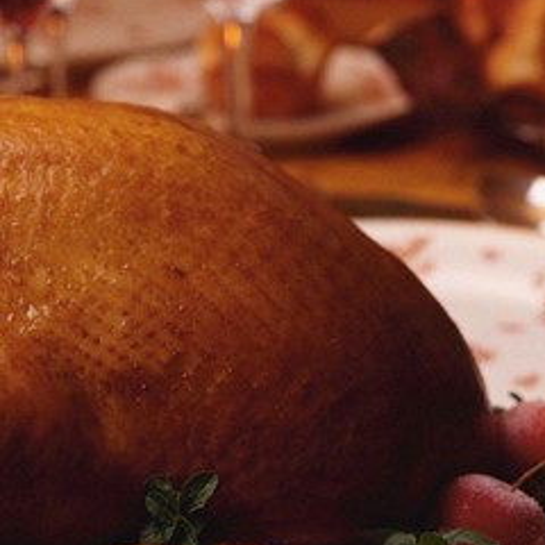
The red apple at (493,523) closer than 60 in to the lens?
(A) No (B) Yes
B
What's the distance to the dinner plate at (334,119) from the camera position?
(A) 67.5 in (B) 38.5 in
A
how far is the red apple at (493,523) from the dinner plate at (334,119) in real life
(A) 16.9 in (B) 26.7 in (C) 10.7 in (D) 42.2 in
B
